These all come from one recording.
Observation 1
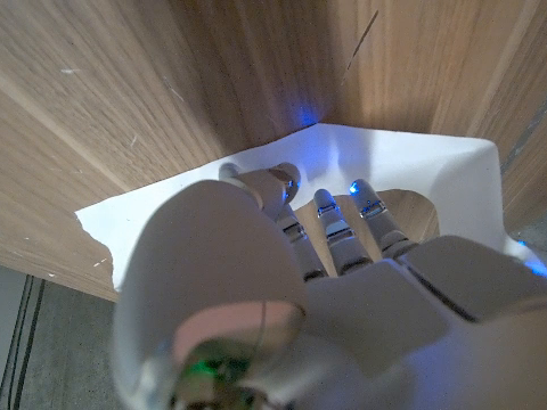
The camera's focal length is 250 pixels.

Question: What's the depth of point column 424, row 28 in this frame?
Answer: 13.7 cm

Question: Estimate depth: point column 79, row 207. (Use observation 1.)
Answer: 14.9 cm

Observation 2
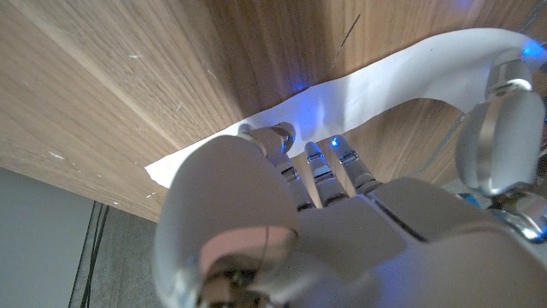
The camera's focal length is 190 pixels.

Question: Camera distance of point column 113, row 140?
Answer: 14.2 cm

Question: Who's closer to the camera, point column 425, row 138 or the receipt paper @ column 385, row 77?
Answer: The receipt paper @ column 385, row 77

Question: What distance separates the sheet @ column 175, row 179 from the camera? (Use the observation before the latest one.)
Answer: 15.5 cm

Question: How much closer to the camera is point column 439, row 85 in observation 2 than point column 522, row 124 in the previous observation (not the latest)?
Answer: 3.0 cm

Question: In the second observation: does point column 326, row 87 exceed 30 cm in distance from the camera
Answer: No

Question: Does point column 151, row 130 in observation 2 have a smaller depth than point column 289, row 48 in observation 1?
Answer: No

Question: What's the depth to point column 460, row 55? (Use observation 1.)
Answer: 15.5 cm

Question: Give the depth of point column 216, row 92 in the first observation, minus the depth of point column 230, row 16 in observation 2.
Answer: 2.1 cm

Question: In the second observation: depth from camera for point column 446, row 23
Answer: 14.2 cm

